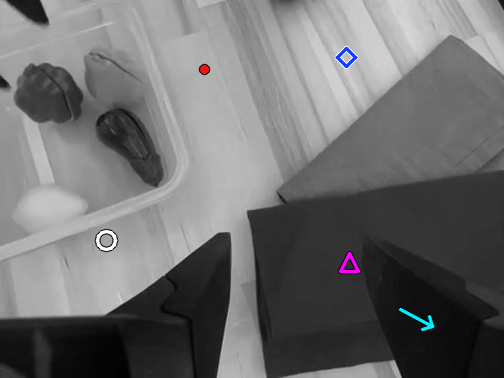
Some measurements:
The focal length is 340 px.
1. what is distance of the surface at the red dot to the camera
The camera is separated from the surface at the red dot by 0.331 m.
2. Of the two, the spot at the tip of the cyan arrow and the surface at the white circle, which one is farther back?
Of the two, the spot at the tip of the cyan arrow and the surface at the white circle, the farther is the surface at the white circle.
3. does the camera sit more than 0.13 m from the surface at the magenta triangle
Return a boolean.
true
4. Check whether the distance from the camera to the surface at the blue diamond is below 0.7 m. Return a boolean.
true
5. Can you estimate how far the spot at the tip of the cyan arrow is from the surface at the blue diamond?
The segment joining the surface at the blue diamond and the spot at the tip of the cyan arrow has a length of 0.310 m.
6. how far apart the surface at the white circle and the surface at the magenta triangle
Measured point to point, the surface at the white circle and the surface at the magenta triangle are 0.203 m apart.
